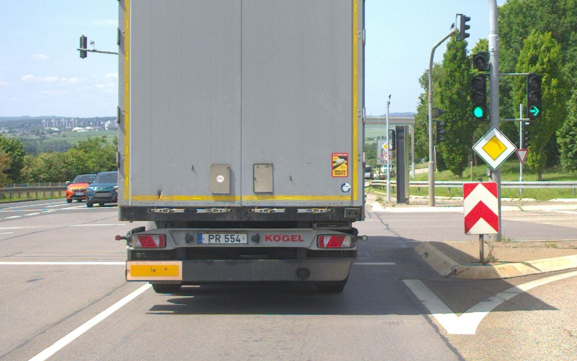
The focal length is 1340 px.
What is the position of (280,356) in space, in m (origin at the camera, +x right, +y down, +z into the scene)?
(-0.06, 1.43, 10.99)

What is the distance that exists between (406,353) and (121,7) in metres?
4.63

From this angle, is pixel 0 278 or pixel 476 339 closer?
pixel 476 339

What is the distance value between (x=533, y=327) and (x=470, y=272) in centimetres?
563

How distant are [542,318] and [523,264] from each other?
219 inches

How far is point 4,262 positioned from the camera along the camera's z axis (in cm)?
2191

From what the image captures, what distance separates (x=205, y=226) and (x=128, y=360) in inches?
210

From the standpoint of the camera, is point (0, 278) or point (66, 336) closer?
point (66, 336)

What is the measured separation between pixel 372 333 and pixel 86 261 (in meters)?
10.0

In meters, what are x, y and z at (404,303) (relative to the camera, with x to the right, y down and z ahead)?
(1.34, 1.41, 15.50)

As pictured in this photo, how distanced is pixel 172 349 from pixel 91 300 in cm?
452

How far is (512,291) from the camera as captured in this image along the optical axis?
17.2 meters

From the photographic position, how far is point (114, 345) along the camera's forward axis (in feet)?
37.9

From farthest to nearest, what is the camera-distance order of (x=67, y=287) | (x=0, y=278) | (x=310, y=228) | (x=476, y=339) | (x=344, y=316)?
(x=0, y=278)
(x=67, y=287)
(x=310, y=228)
(x=344, y=316)
(x=476, y=339)

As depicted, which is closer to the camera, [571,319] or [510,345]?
[510,345]

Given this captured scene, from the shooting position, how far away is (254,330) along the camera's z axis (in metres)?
12.7

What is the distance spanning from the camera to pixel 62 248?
2579 centimetres

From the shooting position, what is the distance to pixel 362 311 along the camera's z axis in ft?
45.1

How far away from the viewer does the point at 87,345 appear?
11.6m

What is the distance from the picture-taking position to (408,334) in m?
12.7

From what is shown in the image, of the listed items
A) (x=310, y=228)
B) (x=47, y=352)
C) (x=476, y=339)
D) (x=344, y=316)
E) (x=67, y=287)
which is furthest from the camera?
(x=67, y=287)

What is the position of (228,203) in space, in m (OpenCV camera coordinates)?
(-0.60, 0.23, 13.41)

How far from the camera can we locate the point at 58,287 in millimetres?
17279
